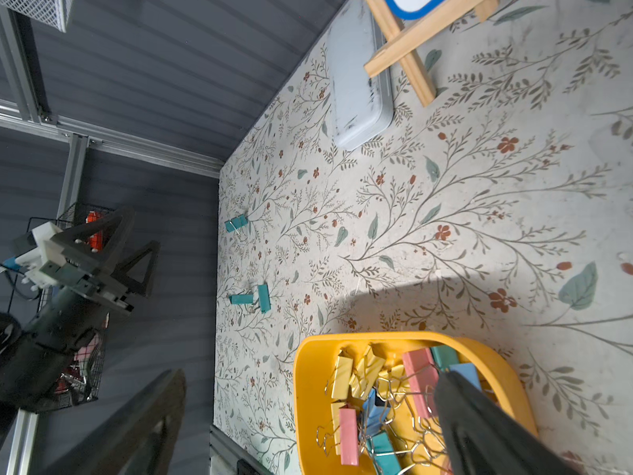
Please tell me whether pixel x=58, y=60 or pixel x=136, y=98 is farther from the camera.
Answer:
pixel x=136, y=98
what is distance of pixel x=301, y=204 to the camera
Answer:
19.4 inches
Say the depth of pixel x=416, y=453.
Answer:
10.9 inches
Is the distance from the camera to pixel x=144, y=430 smaller than the distance from the camera to pixel x=441, y=362? (yes/no)
Answer:
yes
